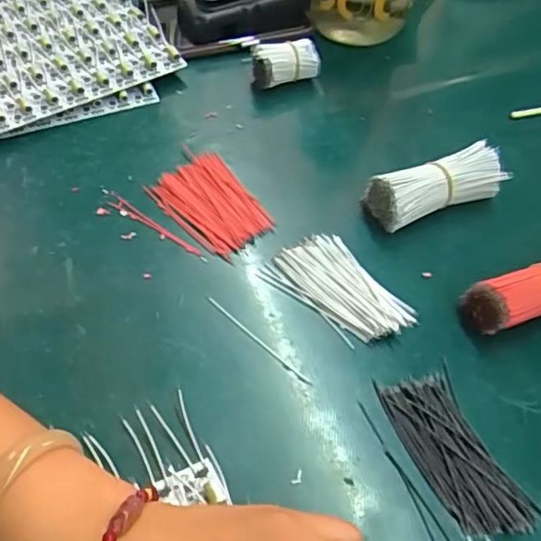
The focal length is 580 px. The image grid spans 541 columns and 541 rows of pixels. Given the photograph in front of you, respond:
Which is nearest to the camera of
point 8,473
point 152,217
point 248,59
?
point 8,473

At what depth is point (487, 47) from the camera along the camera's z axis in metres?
0.52

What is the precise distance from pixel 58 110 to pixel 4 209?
0.10 m

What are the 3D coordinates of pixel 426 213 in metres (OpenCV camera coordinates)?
(0.104, -0.038, 0.410)

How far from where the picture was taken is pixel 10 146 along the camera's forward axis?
43.7 cm

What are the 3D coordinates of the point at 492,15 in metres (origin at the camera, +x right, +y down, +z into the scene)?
(0.196, -0.228, 0.557)

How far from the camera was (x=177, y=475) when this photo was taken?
301 millimetres

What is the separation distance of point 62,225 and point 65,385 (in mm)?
124

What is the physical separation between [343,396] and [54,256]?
0.21 m

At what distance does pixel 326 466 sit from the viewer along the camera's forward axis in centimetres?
31.4

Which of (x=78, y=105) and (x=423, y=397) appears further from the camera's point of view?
(x=78, y=105)

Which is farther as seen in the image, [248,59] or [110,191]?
[248,59]

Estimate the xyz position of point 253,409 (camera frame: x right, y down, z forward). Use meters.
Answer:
(-0.011, 0.081, 0.332)

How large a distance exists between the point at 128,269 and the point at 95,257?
0.03m

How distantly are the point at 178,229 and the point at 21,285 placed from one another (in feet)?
0.37

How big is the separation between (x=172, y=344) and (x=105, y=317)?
4.7 cm

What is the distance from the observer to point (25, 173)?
16.63 inches

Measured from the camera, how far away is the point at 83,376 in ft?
1.09

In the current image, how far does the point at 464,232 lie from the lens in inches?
16.45

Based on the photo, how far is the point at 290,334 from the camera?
1.186ft

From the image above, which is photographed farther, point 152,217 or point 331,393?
point 152,217

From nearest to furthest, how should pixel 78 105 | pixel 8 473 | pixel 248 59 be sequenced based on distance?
pixel 8 473 < pixel 78 105 < pixel 248 59

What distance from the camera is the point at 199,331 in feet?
1.17
